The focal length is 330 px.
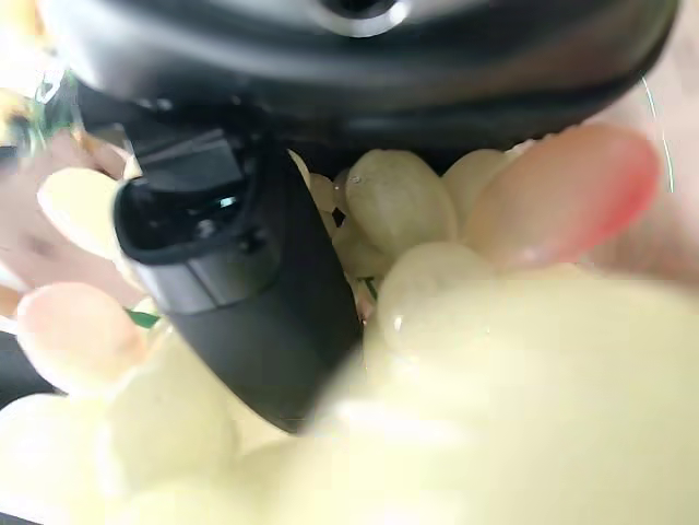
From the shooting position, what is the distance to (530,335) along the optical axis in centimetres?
6.8

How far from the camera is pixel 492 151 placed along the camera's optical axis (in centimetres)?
7.1

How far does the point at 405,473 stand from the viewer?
6.8cm

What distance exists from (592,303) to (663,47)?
0.048 meters

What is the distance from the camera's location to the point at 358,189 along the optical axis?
0.073 meters

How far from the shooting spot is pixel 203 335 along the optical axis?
0.203ft

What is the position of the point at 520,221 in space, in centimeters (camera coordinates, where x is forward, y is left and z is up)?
(6.3, -3.4, 1.0)

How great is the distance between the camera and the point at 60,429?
0.244 feet

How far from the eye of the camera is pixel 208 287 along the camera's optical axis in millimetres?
55

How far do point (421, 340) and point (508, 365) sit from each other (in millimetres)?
20

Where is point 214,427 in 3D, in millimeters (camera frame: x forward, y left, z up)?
(67, 27, -32)

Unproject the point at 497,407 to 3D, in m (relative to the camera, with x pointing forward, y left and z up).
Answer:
(0.068, -0.032, -0.028)

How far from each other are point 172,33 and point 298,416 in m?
0.072

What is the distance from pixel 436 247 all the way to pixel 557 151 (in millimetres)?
28

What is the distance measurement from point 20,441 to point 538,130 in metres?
0.129

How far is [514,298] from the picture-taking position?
2.64 inches

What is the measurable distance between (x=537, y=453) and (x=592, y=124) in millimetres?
65

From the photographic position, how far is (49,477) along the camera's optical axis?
67 millimetres
